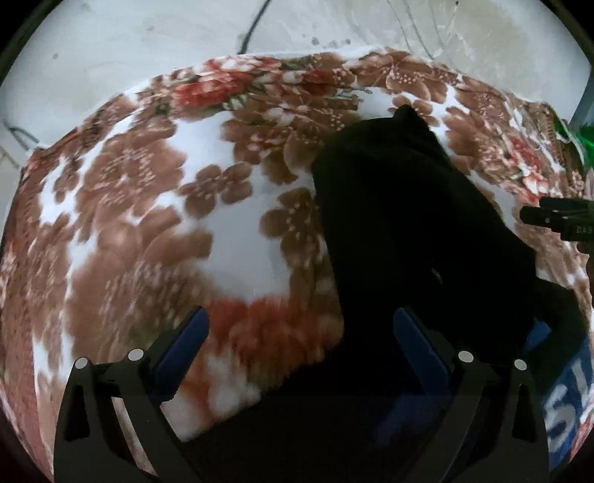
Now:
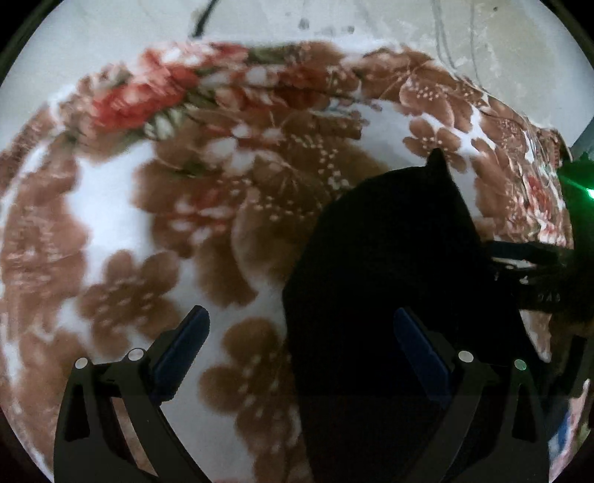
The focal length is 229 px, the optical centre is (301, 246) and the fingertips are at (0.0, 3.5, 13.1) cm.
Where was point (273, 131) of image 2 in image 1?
[302, 106]
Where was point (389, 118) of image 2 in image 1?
[377, 97]
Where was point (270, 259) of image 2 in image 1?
[306, 162]
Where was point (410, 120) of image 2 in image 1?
[392, 97]
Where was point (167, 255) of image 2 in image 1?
[243, 164]
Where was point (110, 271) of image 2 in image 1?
[201, 175]
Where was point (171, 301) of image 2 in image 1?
[245, 184]
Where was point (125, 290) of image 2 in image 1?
[213, 182]
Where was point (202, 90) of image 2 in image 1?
[256, 85]
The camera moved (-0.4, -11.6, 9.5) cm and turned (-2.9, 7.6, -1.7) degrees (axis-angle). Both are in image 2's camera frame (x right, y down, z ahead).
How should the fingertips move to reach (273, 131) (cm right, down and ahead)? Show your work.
In image 1: (302, 106)
Lens distortion: too large to triangulate
Depth by eye ≈ 17.6 cm
Right of the camera ≈ -2.4 cm
Down from the camera ≈ -9.7 cm
From the fingertips = (right, down, depth) - fingertips = (-2.4, -9.7, 17.6) - (0.0, 3.5, 13.1) = (-2.4, -13.2, 4.5) cm
Between the fingers? no
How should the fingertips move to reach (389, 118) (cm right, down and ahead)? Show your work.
In image 1: (377, 97)
Lens distortion: too large to triangulate
Depth by eye ≈ 21.1 cm
Right of the camera ≈ 9.7 cm
Down from the camera ≈ -14.0 cm
From the fingertips = (right, down, depth) - fingertips = (9.7, -14.0, 21.1) - (0.0, 3.5, 13.1) = (9.7, -17.5, 8.0) cm
Between the fingers? no
